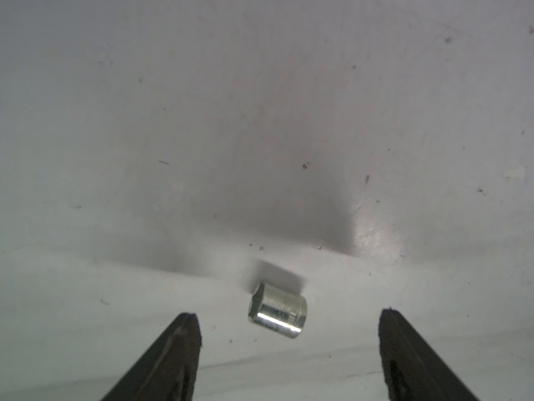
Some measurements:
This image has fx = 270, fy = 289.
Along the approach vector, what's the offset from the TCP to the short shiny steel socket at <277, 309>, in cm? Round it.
1 cm
